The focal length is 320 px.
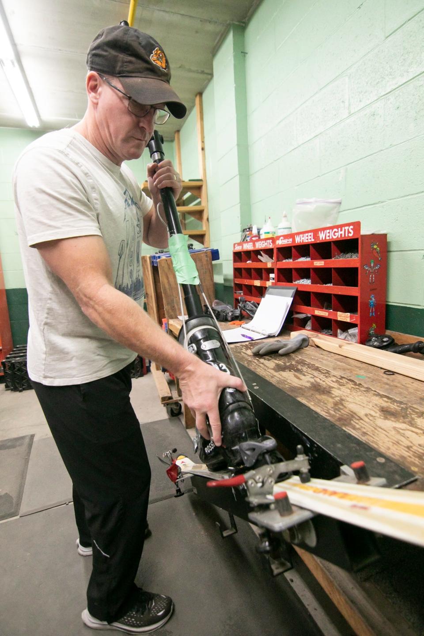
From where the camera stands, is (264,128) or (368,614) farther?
(264,128)

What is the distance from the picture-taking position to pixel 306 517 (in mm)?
401

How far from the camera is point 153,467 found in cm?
183

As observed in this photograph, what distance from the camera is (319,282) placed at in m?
1.50

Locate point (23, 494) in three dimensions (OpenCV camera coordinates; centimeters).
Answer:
(-101, 94, 168)

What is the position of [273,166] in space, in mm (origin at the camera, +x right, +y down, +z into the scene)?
(423, -1050, 2189)

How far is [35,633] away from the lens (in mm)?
1023

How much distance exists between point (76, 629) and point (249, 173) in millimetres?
2740

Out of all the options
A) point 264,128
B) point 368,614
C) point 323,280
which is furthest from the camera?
point 264,128

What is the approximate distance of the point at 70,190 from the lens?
687 millimetres

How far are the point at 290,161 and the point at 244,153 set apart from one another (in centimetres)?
65

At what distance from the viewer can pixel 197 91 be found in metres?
3.28

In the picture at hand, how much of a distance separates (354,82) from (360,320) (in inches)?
43.2

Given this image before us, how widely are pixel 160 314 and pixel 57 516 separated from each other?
160 centimetres

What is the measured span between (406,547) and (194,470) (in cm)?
54

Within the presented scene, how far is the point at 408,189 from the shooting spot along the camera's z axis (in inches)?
50.3

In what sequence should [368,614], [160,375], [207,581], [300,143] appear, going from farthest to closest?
[160,375] > [300,143] > [207,581] > [368,614]

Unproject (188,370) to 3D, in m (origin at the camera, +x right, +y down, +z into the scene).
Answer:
(-0.05, 0.11, 0.67)

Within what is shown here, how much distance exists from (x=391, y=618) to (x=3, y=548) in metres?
1.55

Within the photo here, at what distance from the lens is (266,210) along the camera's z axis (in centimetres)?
235

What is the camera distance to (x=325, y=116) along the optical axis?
5.41 feet

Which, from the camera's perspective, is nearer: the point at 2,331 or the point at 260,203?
the point at 260,203

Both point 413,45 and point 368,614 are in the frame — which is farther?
point 413,45
